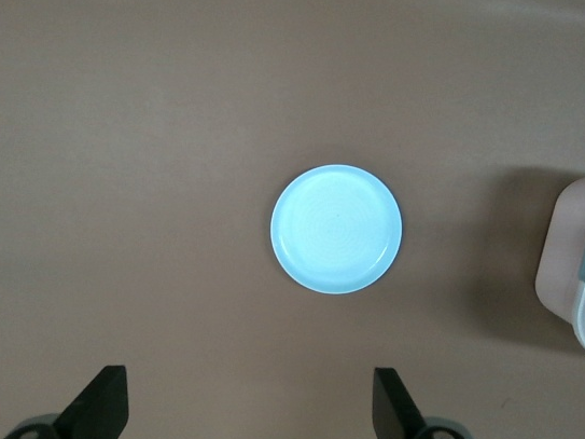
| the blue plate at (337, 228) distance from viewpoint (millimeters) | 614 |
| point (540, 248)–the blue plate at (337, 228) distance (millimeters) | 293 |
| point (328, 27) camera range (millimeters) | 592 |
